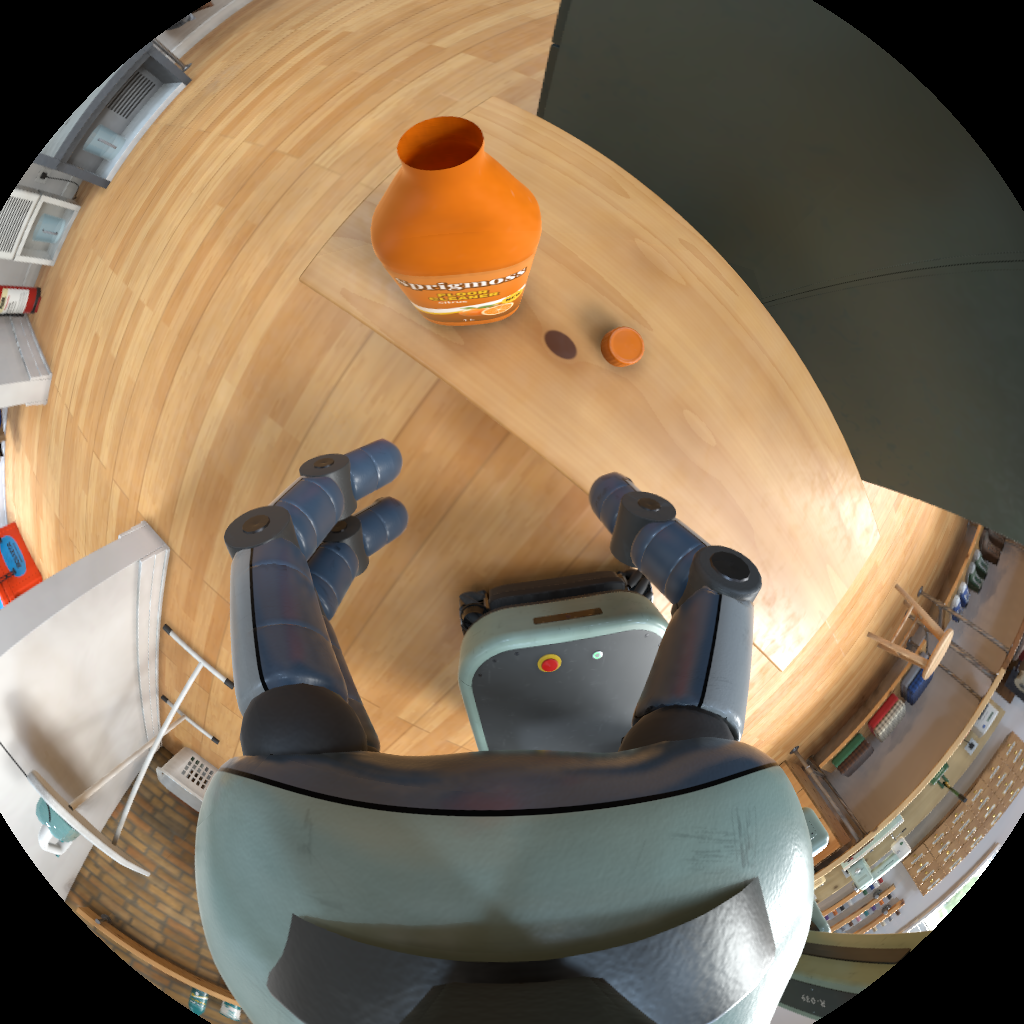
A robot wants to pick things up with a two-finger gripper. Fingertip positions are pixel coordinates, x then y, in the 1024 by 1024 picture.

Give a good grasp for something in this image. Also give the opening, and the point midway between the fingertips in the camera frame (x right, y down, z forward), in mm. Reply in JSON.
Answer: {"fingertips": [[448, 158], [551, 189]], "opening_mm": 53, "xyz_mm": [-6, -158, 113]}

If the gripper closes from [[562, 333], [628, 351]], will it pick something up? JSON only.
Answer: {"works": false, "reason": "finger_hits_object"}

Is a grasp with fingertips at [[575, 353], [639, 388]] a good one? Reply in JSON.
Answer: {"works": false, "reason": "slips"}

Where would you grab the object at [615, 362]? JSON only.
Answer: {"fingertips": [[606, 322], [630, 374]]}

